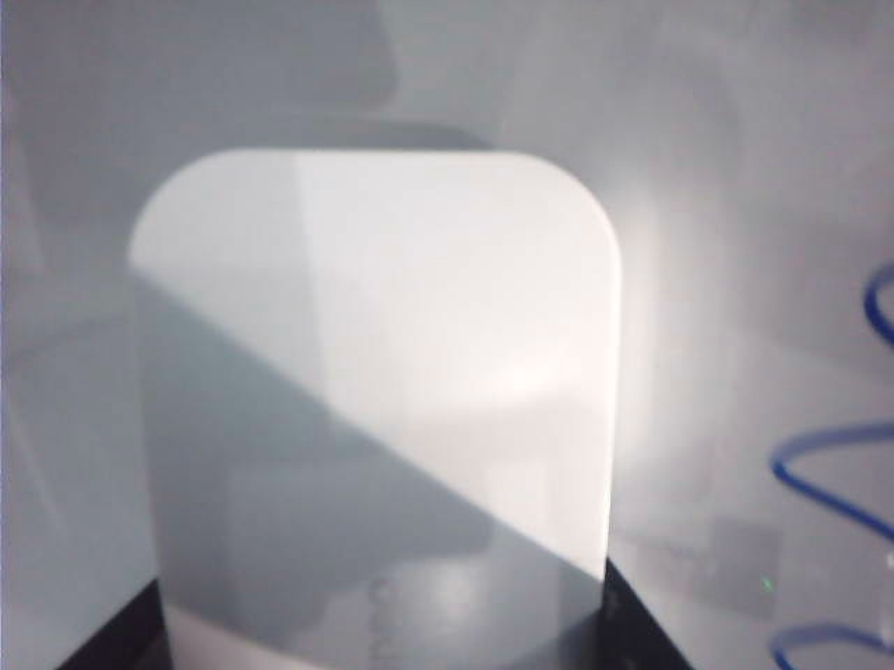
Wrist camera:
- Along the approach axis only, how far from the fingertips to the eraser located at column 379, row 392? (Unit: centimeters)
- roughly 0.7 centimeters
